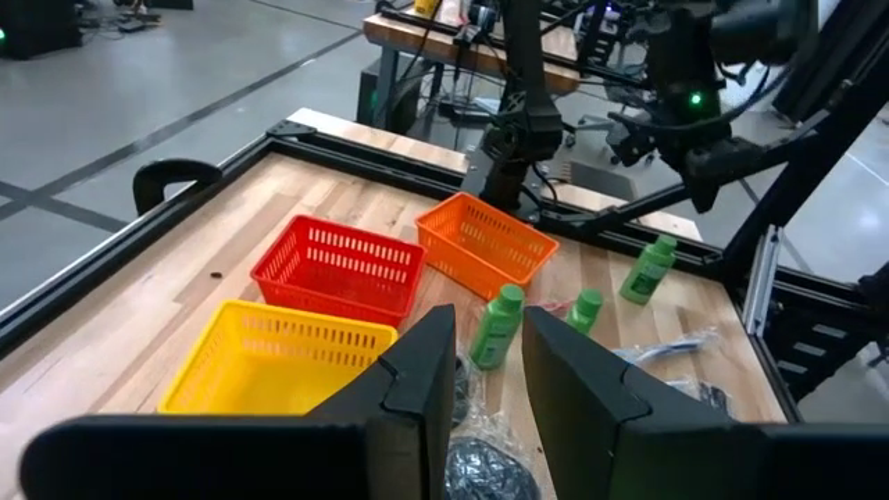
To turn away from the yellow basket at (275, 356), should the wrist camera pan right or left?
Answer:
Right
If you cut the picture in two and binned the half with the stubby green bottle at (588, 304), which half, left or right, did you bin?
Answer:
Right
